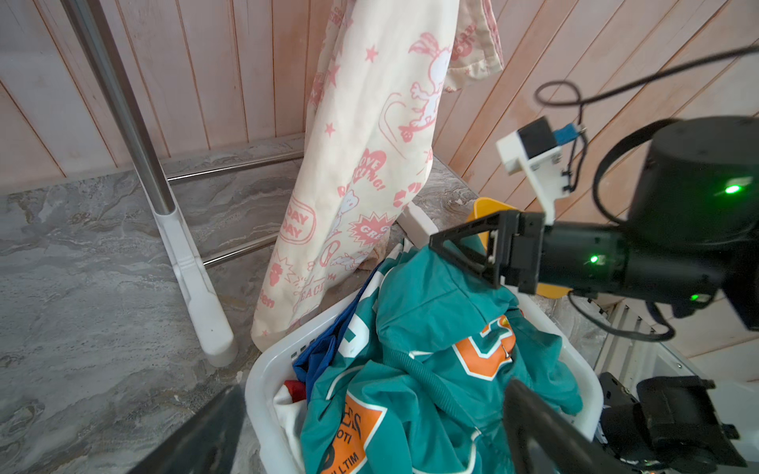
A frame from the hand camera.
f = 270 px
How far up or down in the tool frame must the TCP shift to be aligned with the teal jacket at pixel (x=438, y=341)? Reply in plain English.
It's 8.3 cm down in the gripper's frame.
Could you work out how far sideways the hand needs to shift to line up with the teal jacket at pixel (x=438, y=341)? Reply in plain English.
5.5 cm to the right, roughly.
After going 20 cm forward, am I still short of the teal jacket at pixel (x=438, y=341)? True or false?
false
